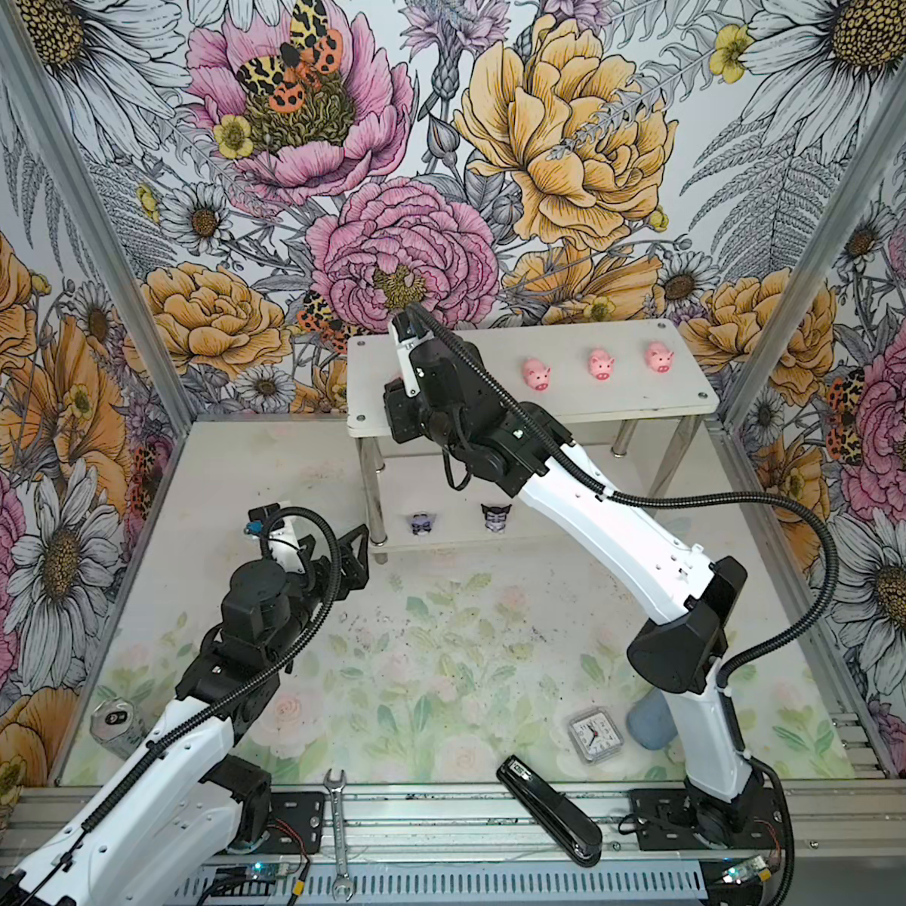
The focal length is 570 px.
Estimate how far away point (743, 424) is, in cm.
125.6
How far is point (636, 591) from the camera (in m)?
0.531
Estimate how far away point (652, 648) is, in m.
0.535
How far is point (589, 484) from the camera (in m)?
0.516
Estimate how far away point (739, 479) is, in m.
1.165
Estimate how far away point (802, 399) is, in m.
1.057
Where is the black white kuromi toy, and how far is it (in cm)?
(494, 519), 93.8 cm
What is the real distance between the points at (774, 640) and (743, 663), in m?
0.038
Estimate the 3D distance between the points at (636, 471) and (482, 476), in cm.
60.4
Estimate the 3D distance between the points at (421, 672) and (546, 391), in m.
0.465
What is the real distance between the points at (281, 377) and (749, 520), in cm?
96.5
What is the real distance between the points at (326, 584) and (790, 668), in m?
0.730
